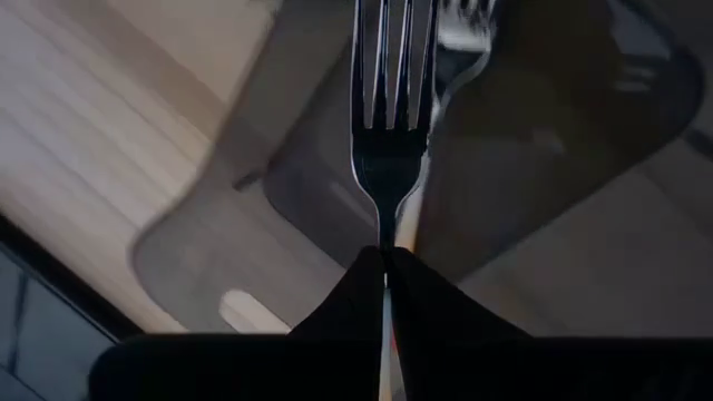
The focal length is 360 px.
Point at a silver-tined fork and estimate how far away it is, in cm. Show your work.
Location: (390, 145)
Edges: (351, 121), (430, 125)
Apparent size = sqrt((430 - 351)**2 + (125 - 121)**2) = 79 px
Real size ~ 2.2 cm
Distance = focal length * real size / apparent size = 360 * 2.2 / 79 = 10.0 cm
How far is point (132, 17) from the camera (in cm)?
18.7
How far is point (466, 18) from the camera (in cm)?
13.1
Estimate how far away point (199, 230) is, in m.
0.248
